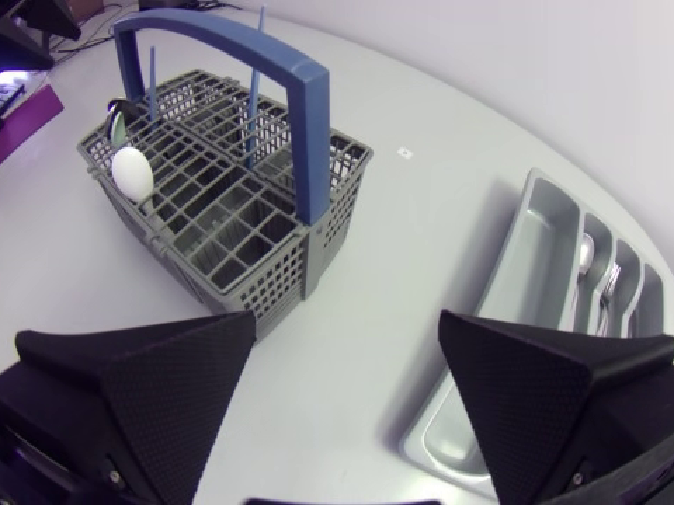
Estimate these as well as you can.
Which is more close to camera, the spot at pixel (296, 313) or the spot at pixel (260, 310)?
the spot at pixel (260, 310)

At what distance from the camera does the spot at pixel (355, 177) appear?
around 21.1 cm

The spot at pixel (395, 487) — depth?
around 20.5 cm

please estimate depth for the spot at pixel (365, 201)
around 35.3 cm

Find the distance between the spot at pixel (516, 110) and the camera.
around 49.6 cm

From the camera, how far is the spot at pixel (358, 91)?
around 47.4 cm

